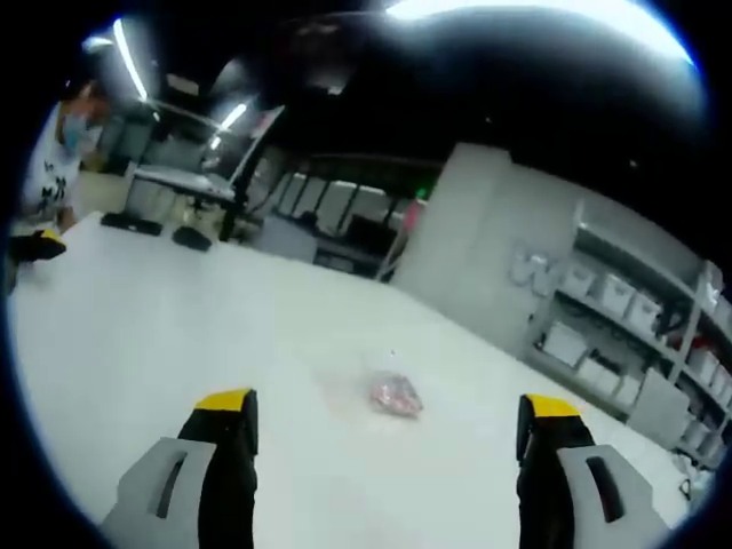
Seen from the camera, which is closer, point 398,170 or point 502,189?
point 502,189

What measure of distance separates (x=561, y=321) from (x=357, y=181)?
375.5cm

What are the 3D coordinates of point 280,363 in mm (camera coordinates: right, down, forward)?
(-111, 87, 244)

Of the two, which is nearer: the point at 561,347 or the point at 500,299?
the point at 561,347

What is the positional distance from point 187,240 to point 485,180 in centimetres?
291.6

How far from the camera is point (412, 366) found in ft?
1.297

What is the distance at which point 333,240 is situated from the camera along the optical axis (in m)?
2.442

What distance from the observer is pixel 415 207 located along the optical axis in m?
2.793

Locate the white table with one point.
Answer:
(170,331)

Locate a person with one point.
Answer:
(52,160)

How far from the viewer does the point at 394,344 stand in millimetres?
457

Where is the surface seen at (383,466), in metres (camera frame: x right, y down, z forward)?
(0.002, 0.153, 0.164)

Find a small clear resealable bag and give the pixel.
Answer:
[394, 395]

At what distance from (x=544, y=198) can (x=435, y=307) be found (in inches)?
73.18

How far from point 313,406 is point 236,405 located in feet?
0.462

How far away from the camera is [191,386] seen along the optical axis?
0.141m

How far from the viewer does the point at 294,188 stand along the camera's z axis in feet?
15.278

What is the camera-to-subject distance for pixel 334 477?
0.441 ft

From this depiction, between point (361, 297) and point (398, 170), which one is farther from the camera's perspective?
point (398, 170)

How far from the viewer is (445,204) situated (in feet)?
8.989
